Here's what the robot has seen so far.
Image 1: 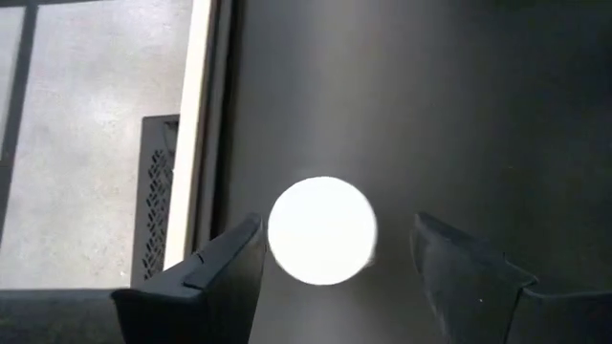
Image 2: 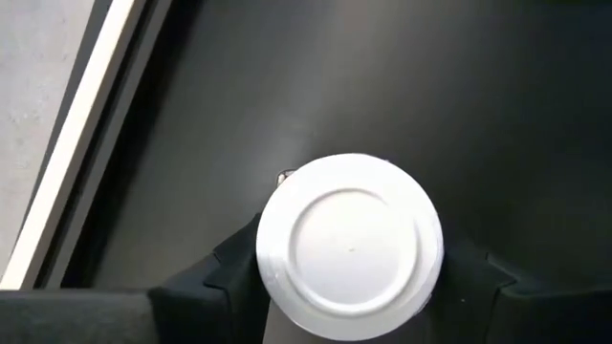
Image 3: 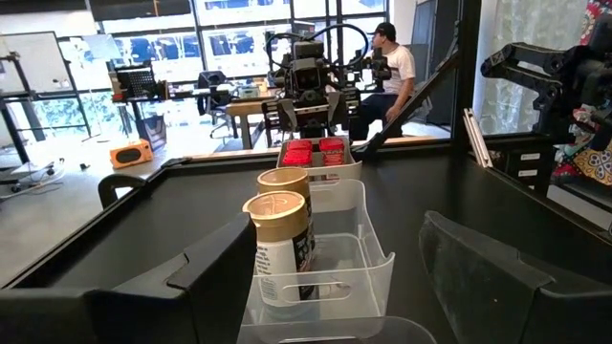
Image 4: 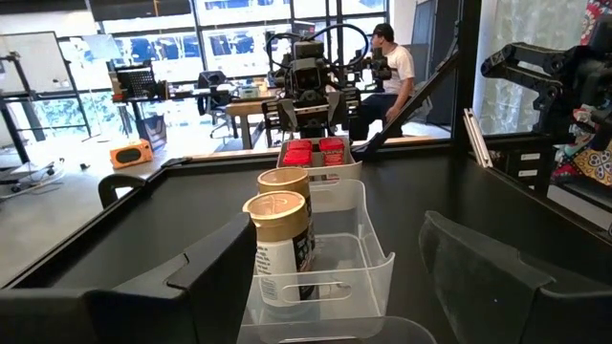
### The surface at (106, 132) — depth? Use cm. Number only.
339.9

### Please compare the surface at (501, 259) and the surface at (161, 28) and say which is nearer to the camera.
surface at (501, 259)

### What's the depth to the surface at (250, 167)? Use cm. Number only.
67.7

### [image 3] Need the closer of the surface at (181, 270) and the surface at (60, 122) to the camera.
surface at (181, 270)

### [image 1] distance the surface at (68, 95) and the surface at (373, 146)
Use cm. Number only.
162.0

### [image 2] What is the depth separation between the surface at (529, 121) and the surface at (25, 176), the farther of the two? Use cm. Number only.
87.2

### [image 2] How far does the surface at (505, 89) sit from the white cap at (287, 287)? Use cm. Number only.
18.4

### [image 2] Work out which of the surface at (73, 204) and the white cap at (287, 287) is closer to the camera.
white cap at (287, 287)

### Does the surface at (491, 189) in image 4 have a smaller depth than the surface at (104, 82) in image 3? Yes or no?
Yes

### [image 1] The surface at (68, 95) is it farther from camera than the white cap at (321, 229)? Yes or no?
Yes

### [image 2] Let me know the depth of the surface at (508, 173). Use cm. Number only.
18.2

